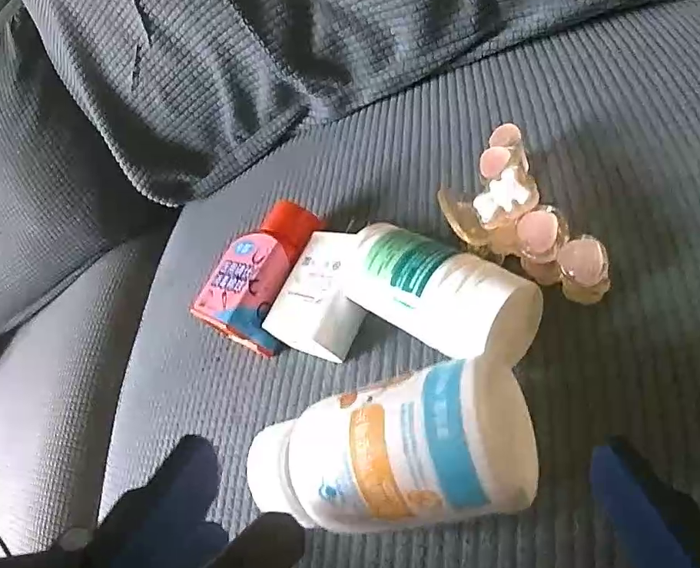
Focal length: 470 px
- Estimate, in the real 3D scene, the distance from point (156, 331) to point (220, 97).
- 7.4 inches
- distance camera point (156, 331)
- 13.7 inches
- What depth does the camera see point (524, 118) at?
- 9.4 inches
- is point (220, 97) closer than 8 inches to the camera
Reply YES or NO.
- NO
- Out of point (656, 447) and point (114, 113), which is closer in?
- point (656, 447)
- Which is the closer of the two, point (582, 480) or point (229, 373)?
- point (582, 480)
